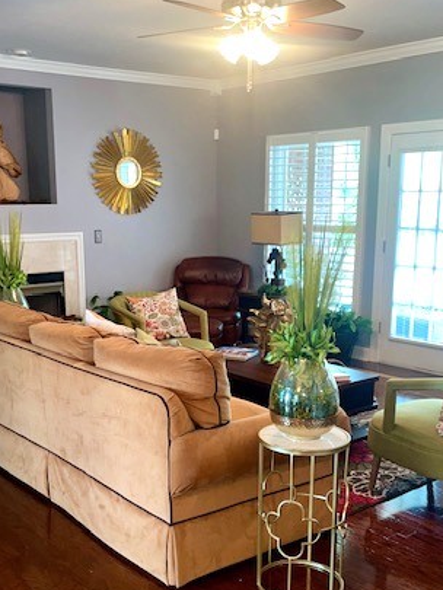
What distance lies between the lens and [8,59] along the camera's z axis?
240 inches

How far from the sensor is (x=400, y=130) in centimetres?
613

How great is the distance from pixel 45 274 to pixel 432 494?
4234 millimetres

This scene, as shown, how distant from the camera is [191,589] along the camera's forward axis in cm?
265

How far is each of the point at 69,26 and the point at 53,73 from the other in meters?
1.42

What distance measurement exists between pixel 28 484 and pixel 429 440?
2030mm

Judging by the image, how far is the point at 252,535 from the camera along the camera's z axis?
2.84m

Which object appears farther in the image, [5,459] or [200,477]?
[5,459]

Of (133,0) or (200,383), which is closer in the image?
(200,383)

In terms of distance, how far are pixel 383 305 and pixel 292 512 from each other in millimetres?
3787

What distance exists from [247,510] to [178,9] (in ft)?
11.1

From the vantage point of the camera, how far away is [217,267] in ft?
23.9

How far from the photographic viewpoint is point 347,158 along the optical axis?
259 inches

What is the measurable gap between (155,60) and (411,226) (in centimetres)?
269

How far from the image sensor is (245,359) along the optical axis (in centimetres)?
477

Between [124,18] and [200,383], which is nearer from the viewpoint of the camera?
[200,383]

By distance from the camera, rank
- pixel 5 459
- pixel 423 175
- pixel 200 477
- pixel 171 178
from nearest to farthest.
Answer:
pixel 200 477, pixel 5 459, pixel 423 175, pixel 171 178

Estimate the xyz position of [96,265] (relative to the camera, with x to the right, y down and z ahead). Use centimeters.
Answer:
(-123, -28, 688)

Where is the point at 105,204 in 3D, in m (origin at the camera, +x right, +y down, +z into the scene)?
(-1.14, -0.88, 6.89)

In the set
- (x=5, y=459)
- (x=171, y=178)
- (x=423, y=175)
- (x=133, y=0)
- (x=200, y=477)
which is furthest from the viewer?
(x=171, y=178)

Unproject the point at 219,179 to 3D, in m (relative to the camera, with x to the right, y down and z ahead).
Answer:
(-0.03, -1.27, 7.87)

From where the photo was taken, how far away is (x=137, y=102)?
7080mm

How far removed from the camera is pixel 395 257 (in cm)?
632
